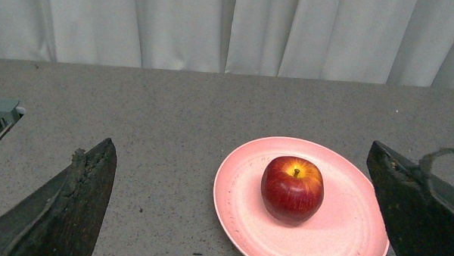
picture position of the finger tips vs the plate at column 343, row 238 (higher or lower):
higher
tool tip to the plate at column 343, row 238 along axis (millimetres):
156
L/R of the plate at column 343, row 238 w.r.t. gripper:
right
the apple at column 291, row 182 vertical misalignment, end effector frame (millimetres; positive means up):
-205
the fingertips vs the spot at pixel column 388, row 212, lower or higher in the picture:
higher
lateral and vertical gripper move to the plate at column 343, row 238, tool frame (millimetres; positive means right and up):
(156, -276)
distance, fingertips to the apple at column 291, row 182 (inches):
11
